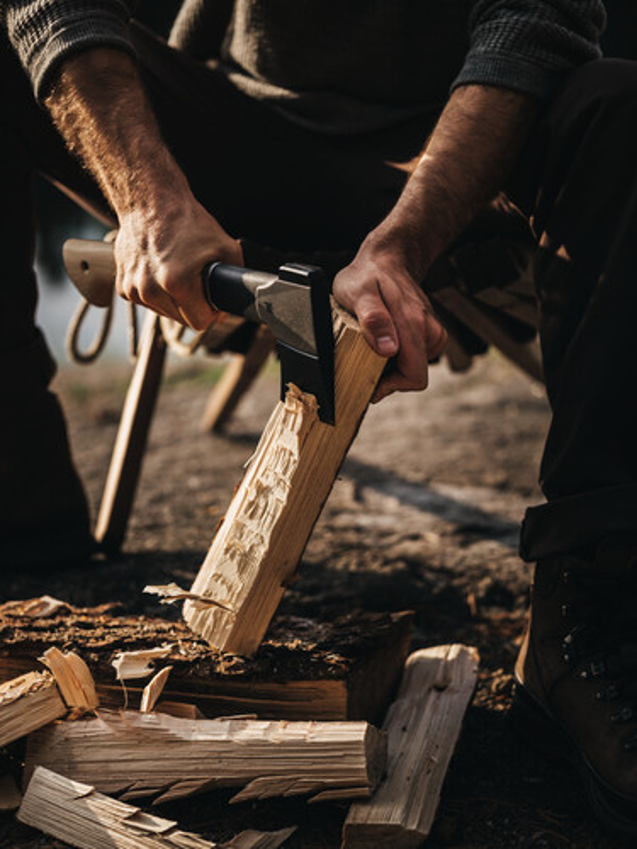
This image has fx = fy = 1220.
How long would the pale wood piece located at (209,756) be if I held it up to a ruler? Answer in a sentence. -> It's about 11.9 inches long.
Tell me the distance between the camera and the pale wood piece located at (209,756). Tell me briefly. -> Around 41.1 inches.
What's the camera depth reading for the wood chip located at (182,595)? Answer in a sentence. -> It's 43.1 inches away.
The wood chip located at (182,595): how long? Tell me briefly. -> Estimated 3.1 inches.
